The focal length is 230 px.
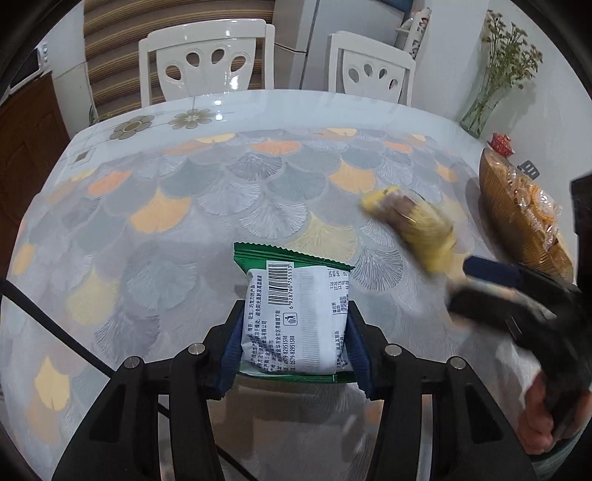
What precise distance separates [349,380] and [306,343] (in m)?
0.029

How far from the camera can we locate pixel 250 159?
0.217 meters

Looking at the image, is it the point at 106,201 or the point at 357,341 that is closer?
the point at 357,341

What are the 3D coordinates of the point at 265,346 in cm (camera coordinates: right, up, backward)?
(-1.3, -4.5, -9.5)

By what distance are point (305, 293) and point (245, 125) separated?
27.6 centimetres

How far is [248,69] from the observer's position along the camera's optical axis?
0.467m

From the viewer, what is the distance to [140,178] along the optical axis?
185 mm

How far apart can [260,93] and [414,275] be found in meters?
0.420

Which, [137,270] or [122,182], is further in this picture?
[122,182]

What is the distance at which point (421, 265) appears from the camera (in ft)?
0.592

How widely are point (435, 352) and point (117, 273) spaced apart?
0.825 ft

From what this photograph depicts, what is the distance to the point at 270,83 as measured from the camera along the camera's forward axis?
0.507 metres

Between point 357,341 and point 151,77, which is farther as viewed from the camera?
point 151,77

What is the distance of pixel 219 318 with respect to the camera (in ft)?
0.440

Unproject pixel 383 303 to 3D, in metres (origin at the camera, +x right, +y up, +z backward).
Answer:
(0.067, -0.042, -0.156)

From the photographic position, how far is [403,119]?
425 mm

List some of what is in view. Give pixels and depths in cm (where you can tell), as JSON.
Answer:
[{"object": "glass vase", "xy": [485, 107]}, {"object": "table", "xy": [184, 207], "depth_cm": 17.6}, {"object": "yellow snack packet", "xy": [414, 221], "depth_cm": 17.9}, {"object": "golden basket", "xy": [518, 229]}]

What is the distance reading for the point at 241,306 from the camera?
10.8 cm
